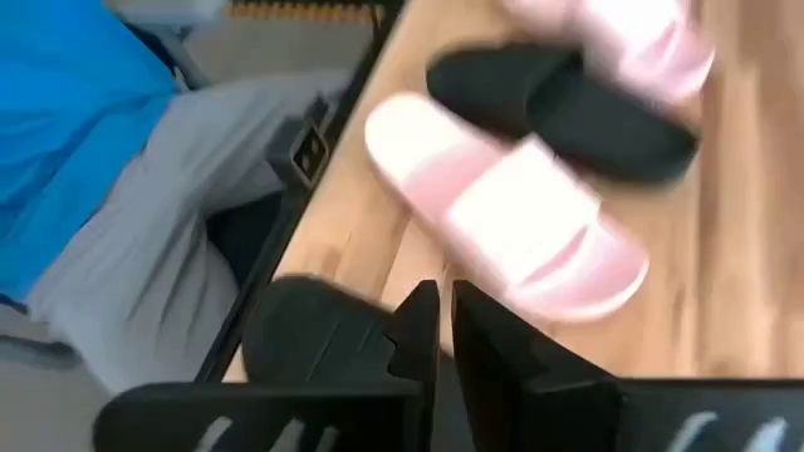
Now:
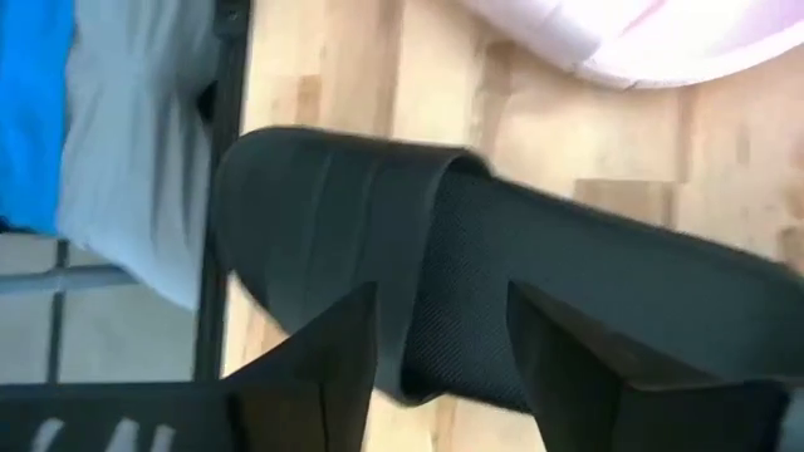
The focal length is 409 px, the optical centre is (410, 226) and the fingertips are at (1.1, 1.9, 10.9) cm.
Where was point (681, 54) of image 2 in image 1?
[554, 305]
